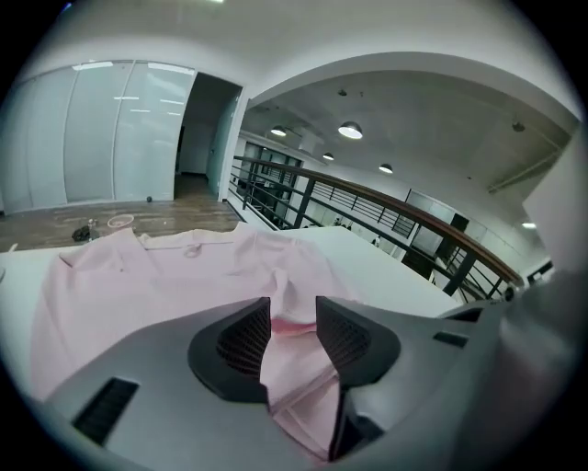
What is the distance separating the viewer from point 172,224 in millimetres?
1455

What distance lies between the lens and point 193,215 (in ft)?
5.901

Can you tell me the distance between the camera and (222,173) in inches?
91.23
